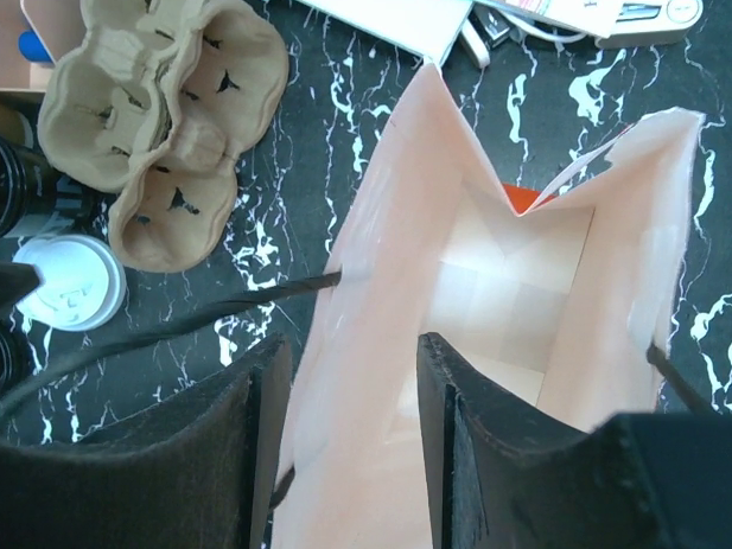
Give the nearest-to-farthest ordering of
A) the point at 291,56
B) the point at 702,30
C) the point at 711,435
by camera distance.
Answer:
the point at 711,435, the point at 702,30, the point at 291,56

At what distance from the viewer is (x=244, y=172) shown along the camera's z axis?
45.7 cm

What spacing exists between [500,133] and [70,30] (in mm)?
371

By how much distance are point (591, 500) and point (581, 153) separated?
0.40 m

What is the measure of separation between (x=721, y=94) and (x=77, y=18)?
0.52 metres

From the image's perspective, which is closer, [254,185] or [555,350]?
[555,350]

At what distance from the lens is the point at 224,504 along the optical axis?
0.08m

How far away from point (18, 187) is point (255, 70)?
204mm

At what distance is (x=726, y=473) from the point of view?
31 mm

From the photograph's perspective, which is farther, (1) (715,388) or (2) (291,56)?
(2) (291,56)

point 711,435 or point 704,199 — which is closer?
point 711,435

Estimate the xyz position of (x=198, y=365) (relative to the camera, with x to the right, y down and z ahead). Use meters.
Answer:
(-0.154, 0.084, 0.477)

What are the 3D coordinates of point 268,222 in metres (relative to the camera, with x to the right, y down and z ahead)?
(-0.085, -0.046, 0.454)

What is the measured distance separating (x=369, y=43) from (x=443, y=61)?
81 millimetres

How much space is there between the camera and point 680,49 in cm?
37.3

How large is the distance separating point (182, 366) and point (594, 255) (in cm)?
37.0

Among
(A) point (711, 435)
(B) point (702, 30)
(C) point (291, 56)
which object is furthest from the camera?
(C) point (291, 56)

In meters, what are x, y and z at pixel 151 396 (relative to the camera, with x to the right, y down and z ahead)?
(-0.204, 0.116, 0.490)

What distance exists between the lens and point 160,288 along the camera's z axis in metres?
0.48

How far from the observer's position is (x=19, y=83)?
489 millimetres

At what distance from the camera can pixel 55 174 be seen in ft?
1.43

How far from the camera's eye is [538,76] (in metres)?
0.40

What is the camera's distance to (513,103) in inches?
15.82
